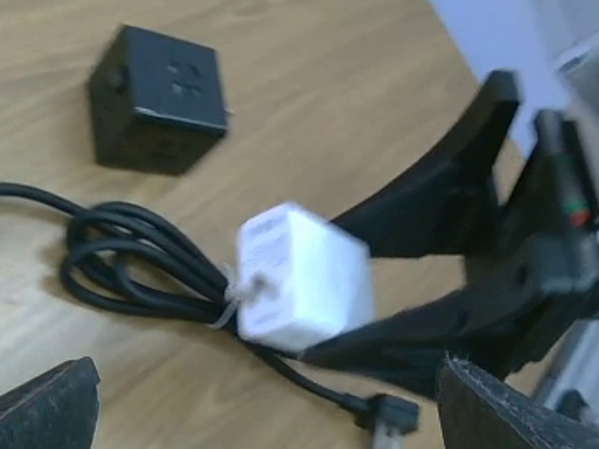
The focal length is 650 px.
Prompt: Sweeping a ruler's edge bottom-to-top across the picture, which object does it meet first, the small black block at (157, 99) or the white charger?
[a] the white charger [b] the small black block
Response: [a] the white charger

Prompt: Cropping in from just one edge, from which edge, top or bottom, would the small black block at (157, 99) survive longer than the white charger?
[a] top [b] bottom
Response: [b] bottom

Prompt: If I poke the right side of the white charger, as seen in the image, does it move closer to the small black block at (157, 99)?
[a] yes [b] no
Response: [a] yes

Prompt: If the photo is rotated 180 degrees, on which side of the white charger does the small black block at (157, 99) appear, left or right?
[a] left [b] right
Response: [b] right

